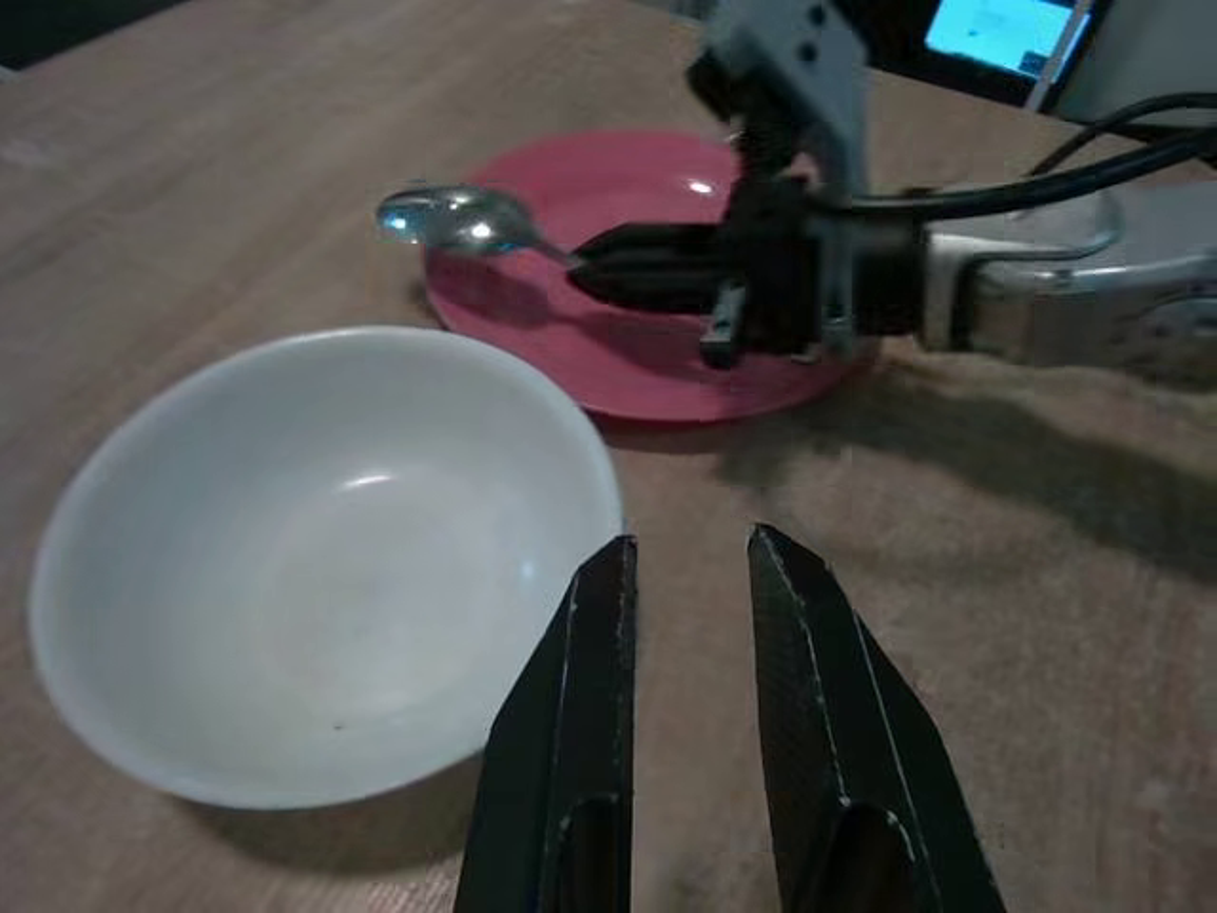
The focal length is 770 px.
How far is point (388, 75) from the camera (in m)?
0.486
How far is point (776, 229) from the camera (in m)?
0.264
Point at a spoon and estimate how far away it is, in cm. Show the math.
Position in the image: (466, 219)
Edges: (476, 256), (484, 188)
Span in the image = sqrt((484 - 476)^2 + (256 - 188)^2) = 68 px
Physical span ≈ 2.8 cm
Depth = focal length * physical span / span in the image = 770 * 2.8 / 68 = 31.7 cm
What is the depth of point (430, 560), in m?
0.259
